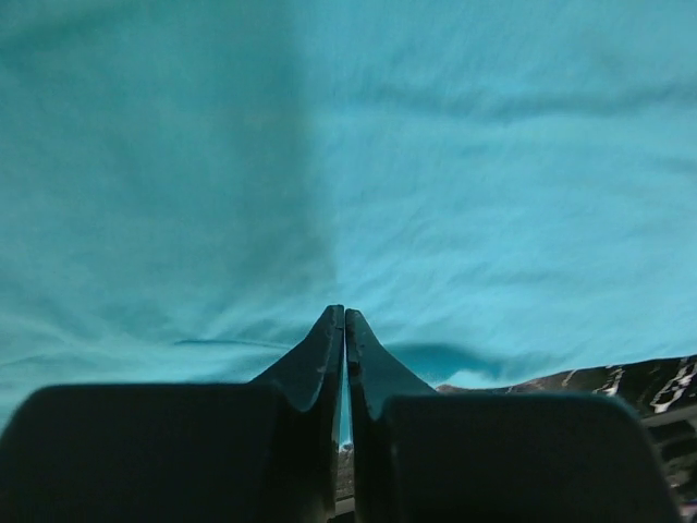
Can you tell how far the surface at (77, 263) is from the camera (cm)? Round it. 14 centimetres
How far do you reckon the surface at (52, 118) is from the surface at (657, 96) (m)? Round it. 0.20 metres
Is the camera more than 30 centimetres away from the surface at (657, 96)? no
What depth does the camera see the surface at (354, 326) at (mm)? 122 millimetres
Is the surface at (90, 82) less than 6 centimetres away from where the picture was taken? no
